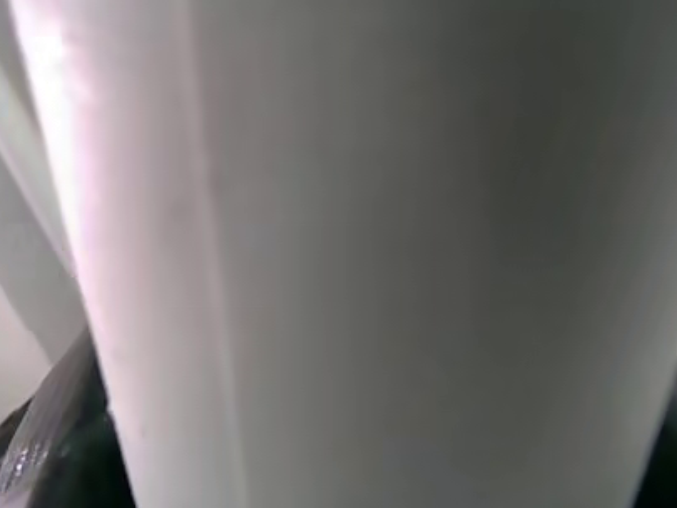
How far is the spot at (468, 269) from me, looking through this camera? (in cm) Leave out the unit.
4.8

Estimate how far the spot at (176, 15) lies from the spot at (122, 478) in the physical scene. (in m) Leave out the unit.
0.045

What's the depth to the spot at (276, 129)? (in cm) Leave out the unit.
4.3

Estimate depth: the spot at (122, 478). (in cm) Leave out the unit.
6.5

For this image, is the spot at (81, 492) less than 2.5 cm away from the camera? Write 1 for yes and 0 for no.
0

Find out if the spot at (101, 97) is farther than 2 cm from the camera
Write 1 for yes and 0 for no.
1

